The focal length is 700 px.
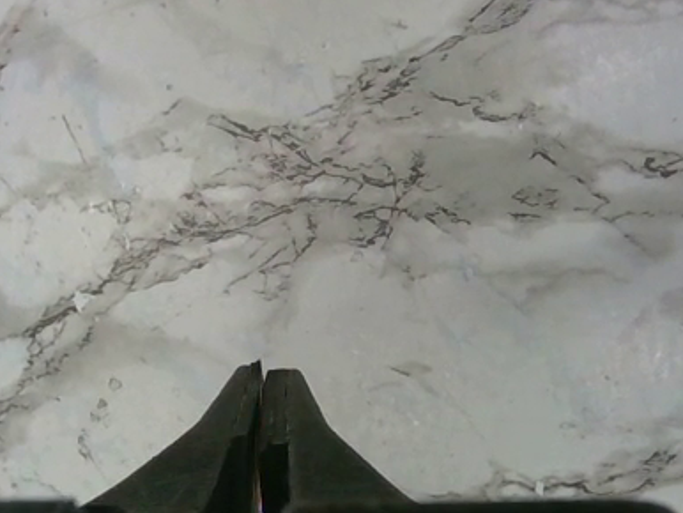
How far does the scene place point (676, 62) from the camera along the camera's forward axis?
0.702ft

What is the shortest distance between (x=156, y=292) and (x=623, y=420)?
174 millimetres

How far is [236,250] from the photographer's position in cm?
25.8

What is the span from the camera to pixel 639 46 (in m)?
0.216

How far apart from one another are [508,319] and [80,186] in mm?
169

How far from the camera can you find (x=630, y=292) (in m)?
0.227

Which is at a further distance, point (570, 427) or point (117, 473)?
point (117, 473)

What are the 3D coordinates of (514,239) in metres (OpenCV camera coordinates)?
(0.056, -0.005, 0.233)

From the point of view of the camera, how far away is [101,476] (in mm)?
290

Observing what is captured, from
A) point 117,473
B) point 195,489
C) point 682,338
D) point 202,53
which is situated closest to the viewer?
point 195,489

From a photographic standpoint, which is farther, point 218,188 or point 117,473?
point 117,473

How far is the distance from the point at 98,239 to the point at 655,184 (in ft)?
0.656

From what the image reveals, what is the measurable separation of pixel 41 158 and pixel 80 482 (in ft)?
0.458

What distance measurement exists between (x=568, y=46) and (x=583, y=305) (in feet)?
0.266

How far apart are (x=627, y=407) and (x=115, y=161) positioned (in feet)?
0.665

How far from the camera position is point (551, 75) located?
22.3cm

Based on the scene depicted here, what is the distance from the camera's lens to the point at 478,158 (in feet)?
0.761

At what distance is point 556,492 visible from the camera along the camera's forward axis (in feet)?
0.793

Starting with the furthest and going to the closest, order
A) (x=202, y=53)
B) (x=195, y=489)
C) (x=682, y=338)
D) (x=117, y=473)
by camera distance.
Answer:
(x=117, y=473) → (x=202, y=53) → (x=682, y=338) → (x=195, y=489)

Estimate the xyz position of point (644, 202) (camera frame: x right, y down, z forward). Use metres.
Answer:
(0.093, -0.016, 0.222)

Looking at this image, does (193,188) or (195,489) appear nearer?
(195,489)

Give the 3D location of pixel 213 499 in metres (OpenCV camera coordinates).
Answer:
(-0.015, 0.028, 0.077)

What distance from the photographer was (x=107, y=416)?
0.933 ft
